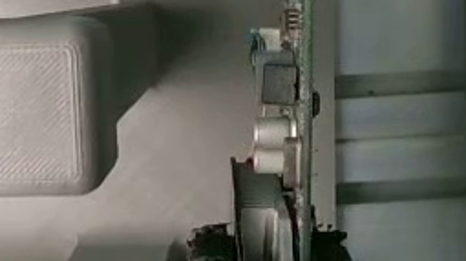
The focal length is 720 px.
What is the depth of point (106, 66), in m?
0.124
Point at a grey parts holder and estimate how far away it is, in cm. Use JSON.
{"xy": [30, 92], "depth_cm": 11.6}
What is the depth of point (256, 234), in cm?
14.6
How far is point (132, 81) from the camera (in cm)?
19.3
